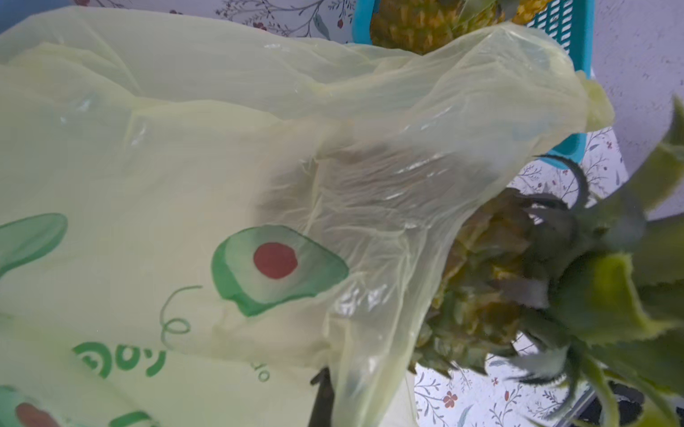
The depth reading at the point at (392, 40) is 256 mm.
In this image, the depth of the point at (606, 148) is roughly 465 mm.
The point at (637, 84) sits 505 mm from the camera.
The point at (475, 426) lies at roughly 333 mm from the camera.
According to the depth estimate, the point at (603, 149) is 460 mm from the camera.
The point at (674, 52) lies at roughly 456 mm from the camera.
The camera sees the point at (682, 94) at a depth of 464 mm.
